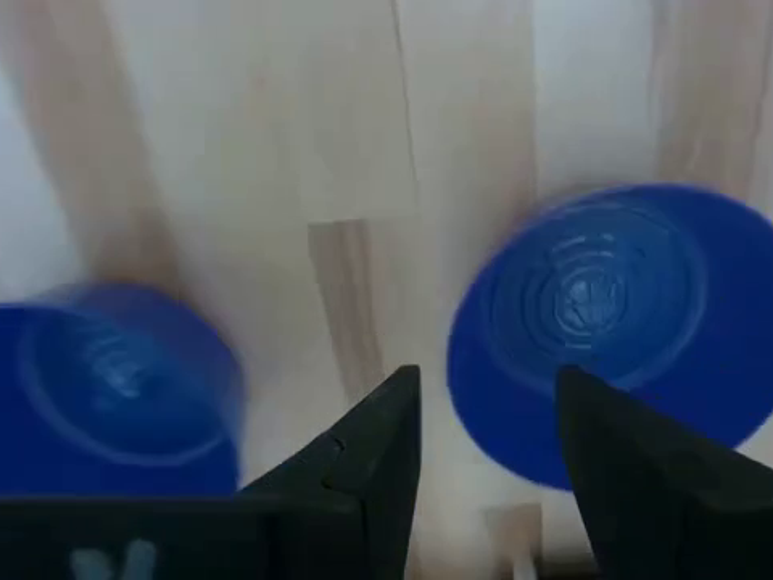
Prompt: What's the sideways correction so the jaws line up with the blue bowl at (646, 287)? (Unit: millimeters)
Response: 72mm right

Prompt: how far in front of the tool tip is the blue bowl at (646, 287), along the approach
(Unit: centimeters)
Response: 9.9cm

